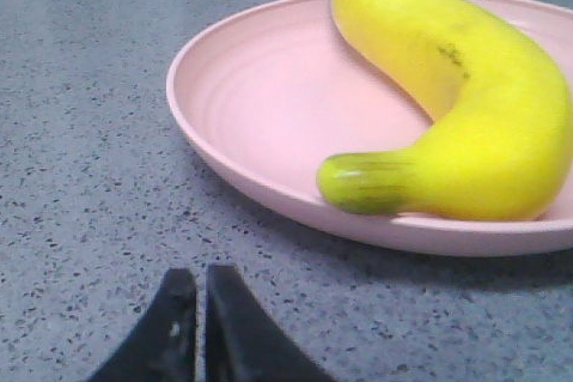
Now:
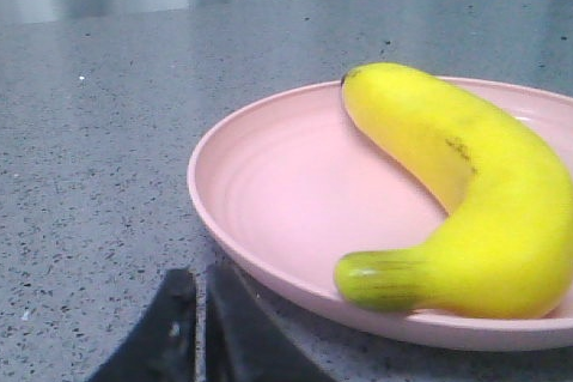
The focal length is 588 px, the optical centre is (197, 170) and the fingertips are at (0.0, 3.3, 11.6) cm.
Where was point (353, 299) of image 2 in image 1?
[336, 201]
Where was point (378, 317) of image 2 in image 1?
[361, 221]
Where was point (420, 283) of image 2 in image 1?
[406, 184]
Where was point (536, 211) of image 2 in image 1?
[531, 113]
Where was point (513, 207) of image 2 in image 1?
[506, 110]
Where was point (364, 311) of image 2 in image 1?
[346, 215]
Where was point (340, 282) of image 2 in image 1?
[323, 184]
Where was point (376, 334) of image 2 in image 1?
[357, 241]
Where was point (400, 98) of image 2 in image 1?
[391, 6]
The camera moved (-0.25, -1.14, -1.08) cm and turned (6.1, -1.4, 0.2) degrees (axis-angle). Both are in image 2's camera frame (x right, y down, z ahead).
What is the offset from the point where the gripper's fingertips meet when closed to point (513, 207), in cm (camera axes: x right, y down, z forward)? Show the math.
Same point in image 1: (506, 110)
Lens distortion: small
Without the rotation = (506, 110) rotated by (-6.1, 1.4, -0.2) degrees = (523, 171)
Disparity in y = 171 - 207 = -36 px
Pixels from centre = 171 - 170 = 1 px
Depth = (focal length · move down - pixels from centre · move ahead) / disparity = (588 · (-1.14) - 1 · (-1.08)) / (-36) = (-670.32 - (-1.08)) / (-36) = -669.24 / (-36) = 18.6 cm
Right of the camera = (x - centre x) · depth / focal length = (513 - 197) · 18.6 / 588 = 10.0 cm
Down from the camera = (y - centre y) · depth / focal length = (207 - 170) · 18.6 / 588 = 1.2 cm
Offset = (right, down, depth) - fingertips = (10.0, 1.2, 18.6) - (0.0, 3.3, 11.6) = (10.0, -2.1, 7.0) cm
Between the fingers? no
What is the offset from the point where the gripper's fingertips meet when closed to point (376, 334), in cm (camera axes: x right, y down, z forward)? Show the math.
Same point in image 1: (357, 241)
Lens distortion: small
Without the rotation = (357, 241) rotated by (-6.1, 1.4, -0.2) degrees = (376, 306)
Disparity in y = 306 - 334 = -28 px
Pixels from centre = 306 - 170 = 136 px
Depth = (focal length · move down - pixels from centre · move ahead) / disparity = (588 · (-1.14) - 136 · (-1.08)) / (-28) = (-670.32 - (-146.88)) / (-28) = -523.44 / (-28) = 18.7 cm
Right of the camera = (x - centre x) · depth / focal length = (376 - 197) · 18.7 / 588 = 5.7 cm
Down from the camera = (y - centre y) · depth / focal length = (334 - 170) · 18.7 / 588 = 5.2 cm
Offset = (right, down, depth) - fingertips = (5.7, 5.2, 18.7) - (0.0, 3.3, 11.6) = (5.7, 1.9, 7.1) cm
Between the fingers? no
